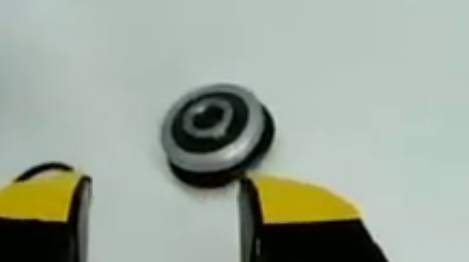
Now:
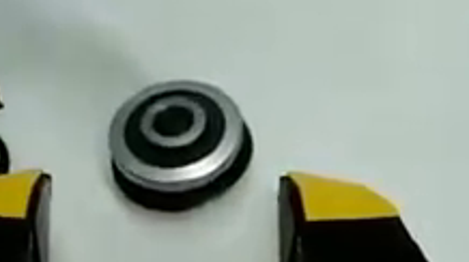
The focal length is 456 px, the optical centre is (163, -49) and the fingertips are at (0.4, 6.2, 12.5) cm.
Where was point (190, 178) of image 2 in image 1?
[228, 158]
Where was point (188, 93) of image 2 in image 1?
[217, 94]
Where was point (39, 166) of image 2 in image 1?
[83, 171]
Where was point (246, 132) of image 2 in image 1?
[266, 114]
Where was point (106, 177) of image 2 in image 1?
[163, 169]
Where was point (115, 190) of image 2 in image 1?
[171, 177]
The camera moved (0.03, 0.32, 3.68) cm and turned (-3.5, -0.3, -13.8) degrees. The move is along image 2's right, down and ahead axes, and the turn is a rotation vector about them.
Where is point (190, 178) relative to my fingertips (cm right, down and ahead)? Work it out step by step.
In image 1: (228, 158)
Lens distortion: large, but it mostly cancels out here
With the camera's turn undone = (228, 158) rotated by (3.5, 0.3, 13.8) degrees = (182, 135)
Disparity in y = 135 - 178 = -43 px
Pixels from centre = 135 - (-49) = 184 px
Depth = (focal length * move down - pixels from centre * move ahead) / disparity = (456 * 0.32 - 184 * 3.68) / (-43) = (145.92 - 677.12) / (-43) = -531.2 / (-43) = 12.4 cm
Right of the camera ~ 0.8 cm
Down from the camera ~ 6.8 cm
From the fingertips = (right, down, depth) - fingertips = (0.8, 6.8, 12.4) - (0.4, 6.2, 12.5) = (0.4, 0.6, -0.1) cm
Between the fingers? yes
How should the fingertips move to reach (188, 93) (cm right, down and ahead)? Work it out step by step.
In image 1: (217, 94)
Lens distortion: too large to triangulate
Depth ~ 14.2 cm
Right of the camera ~ 0.8 cm
Down from the camera ~ 4.6 cm
From the fingertips = (right, down, depth) - fingertips = (0.8, 4.6, 14.2) - (0.4, 6.2, 12.5) = (0.4, -1.6, 1.7) cm
Between the fingers? no
